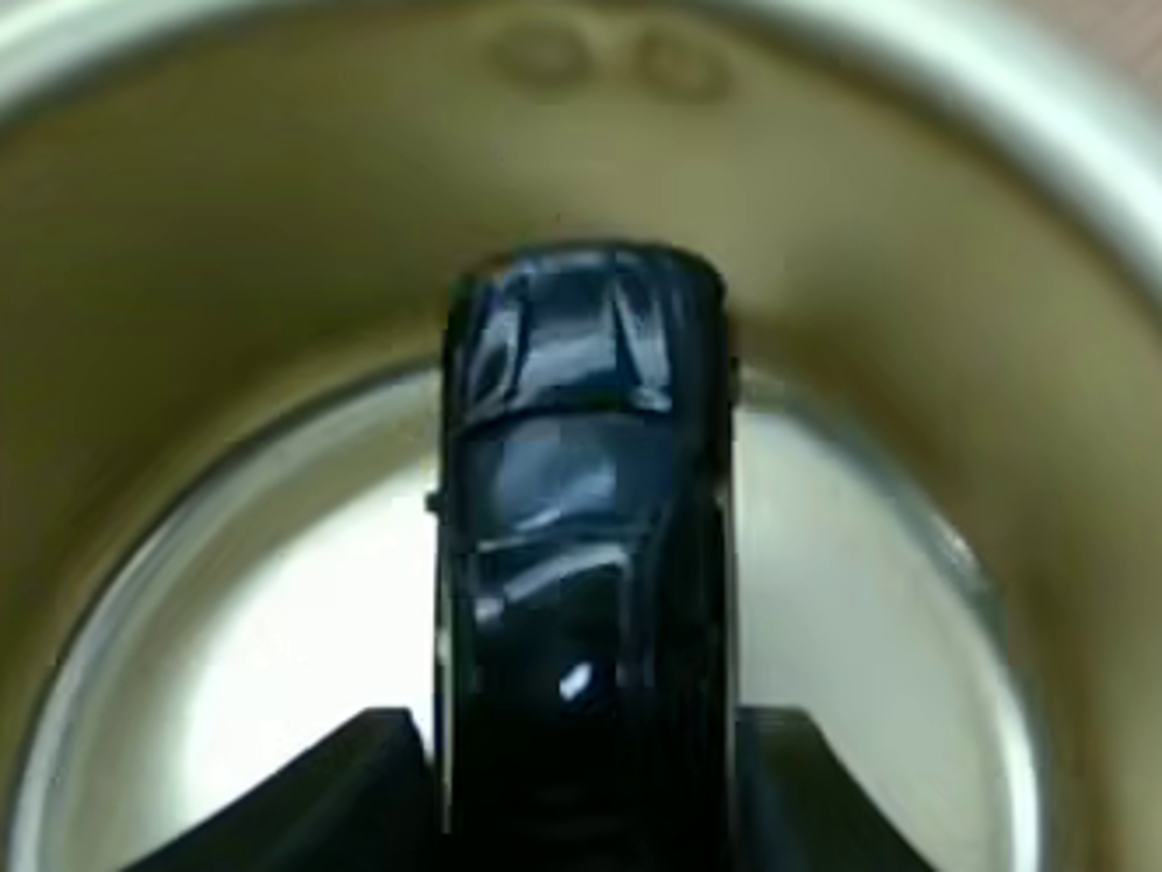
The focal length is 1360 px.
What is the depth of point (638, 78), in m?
0.132
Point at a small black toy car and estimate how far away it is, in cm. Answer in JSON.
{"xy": [582, 691], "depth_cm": 10.6}
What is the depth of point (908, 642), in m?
0.161
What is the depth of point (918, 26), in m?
0.125
